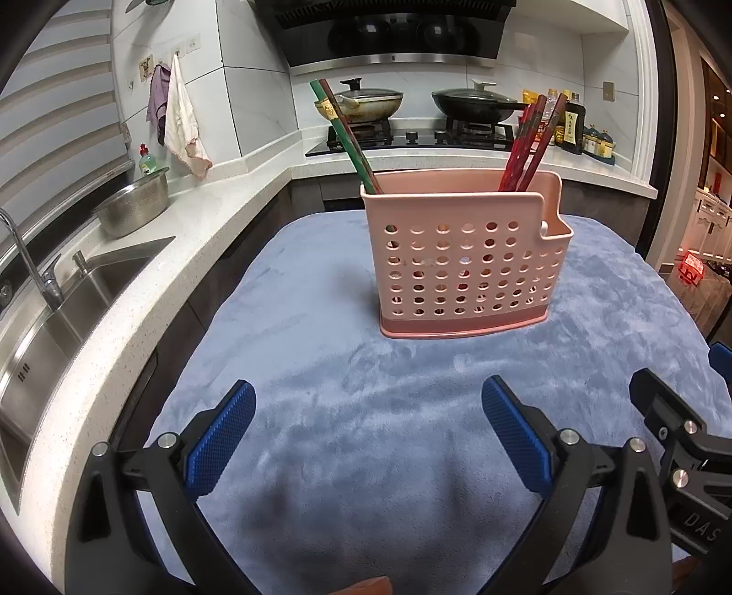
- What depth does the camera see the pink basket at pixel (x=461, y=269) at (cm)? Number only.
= 21.6
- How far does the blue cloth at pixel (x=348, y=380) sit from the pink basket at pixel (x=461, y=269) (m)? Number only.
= 0.133
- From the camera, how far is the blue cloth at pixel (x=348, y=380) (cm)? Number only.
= 23.7
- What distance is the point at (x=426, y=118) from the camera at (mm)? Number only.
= 1054
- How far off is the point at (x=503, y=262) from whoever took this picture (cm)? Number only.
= 20.8
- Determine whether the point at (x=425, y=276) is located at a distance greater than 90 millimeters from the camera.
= Yes.
